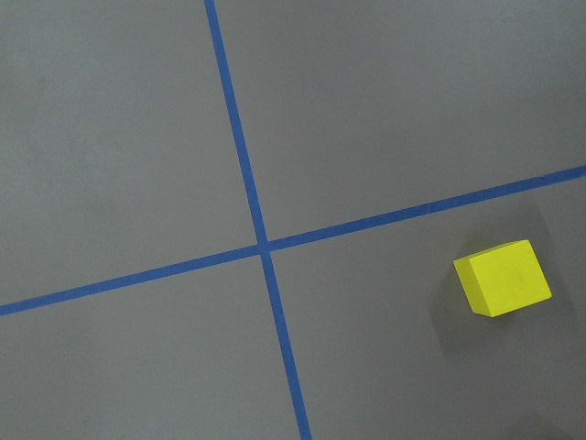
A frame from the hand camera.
> What's the camera depth reading for the yellow block at pixel (503, 277) (cm)? Leave out the unit.
34.3
> Work out how far the point at (203, 133) is from the camera's viewpoint. Use cm. Leave out the unit.
42.9
> What distance is the point at (392, 373) from the camera at (cm)? Leave out the unit.
39.0
